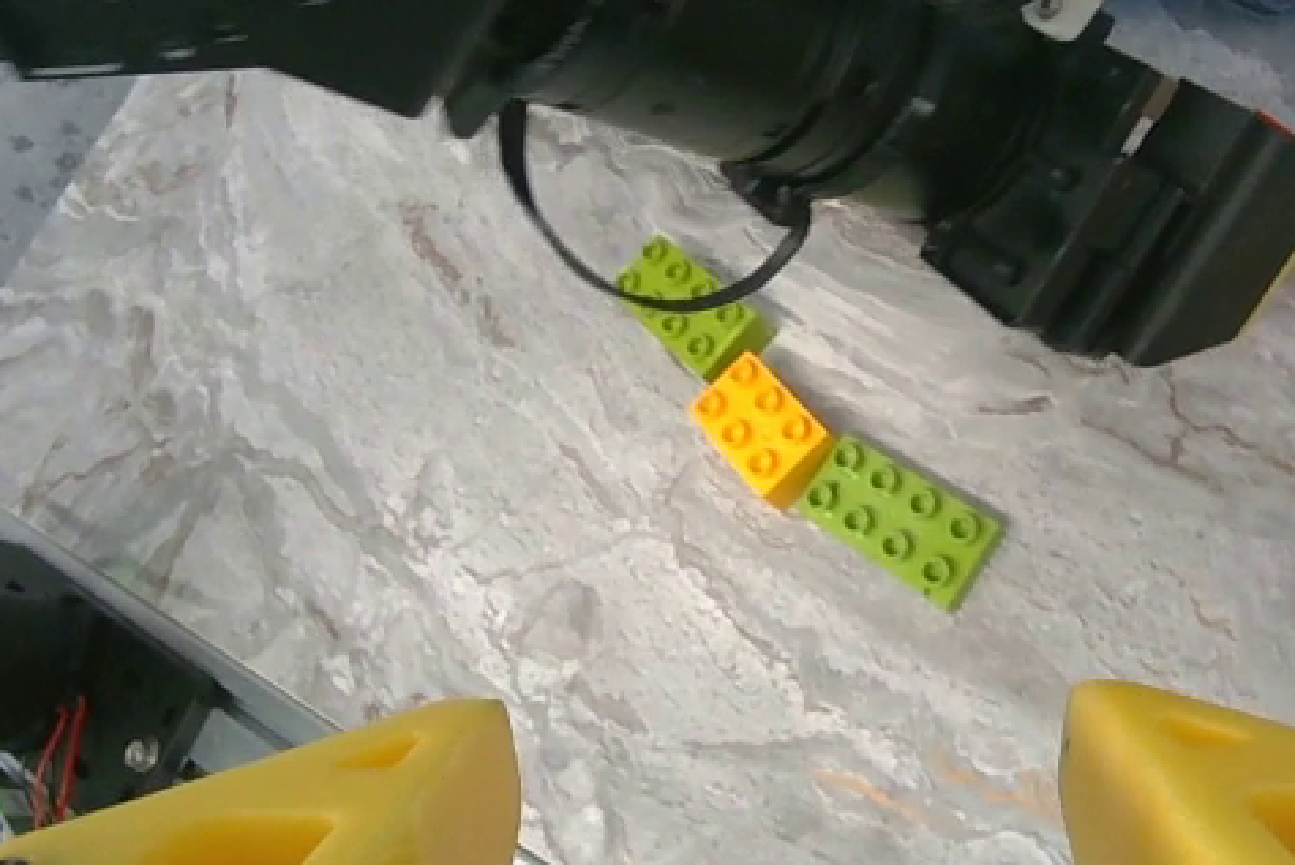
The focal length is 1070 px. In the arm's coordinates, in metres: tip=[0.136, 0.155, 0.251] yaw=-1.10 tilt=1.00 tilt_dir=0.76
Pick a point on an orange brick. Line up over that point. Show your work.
Orange brick: at (775, 443)
Where the gripper would land: (1152, 849)
Gap right in the picture ≈ -0.098 m
Gap up in the picture ≈ 0.130 m
Picture right, in the arm's axes = (cos(yaw), sin(yaw)) = (cos(-1.10), sin(-1.10)) = (0.454, -0.891)
Picture up, in the arm's axes = (-sin(yaw), cos(yaw)) = (0.891, 0.454)
Move = gap right × picture right + gap up × picture up = -0.098 × (0.454, -0.891) + 0.130 × (0.891, 0.454) = (0.071, 0.146) m
New position = tip + move = (0.136, 0.155) + (0.071, 0.146) = (0.207, 0.301) m
Distance to move = √(0.071² + 0.146²) = 0.162 m
Lined up to begin with (within 0.02 m)? 0.162 ≥ 0.02, so no
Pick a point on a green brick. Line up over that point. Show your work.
Green brick: at (865, 497)
Where the gripper would land: (1152, 849)
Gap right in the picture ≈ -0.070 m
Gap up in the picture ≈ 0.109 m
Picture right, in the arm's axes = (cos(yaw), sin(yaw)) = (cos(-1.10), sin(-1.10)) = (0.454, -0.891)
Picture up, in the arm's axes = (-sin(yaw), cos(yaw)) = (0.891, 0.454)
Move = gap right × picture right + gap up × picture up = -0.070 × (0.454, -0.891) + 0.109 × (0.891, 0.454) = (0.065, 0.112) m
New position = tip + move = (0.136, 0.155) + (0.065, 0.112) = (0.201, 0.267) m
Distance to move = √(0.065² + 0.112²) = 0.129 m
Lined up to begin with (within 0.02 m)? 0.129 ≥ 0.02, so no
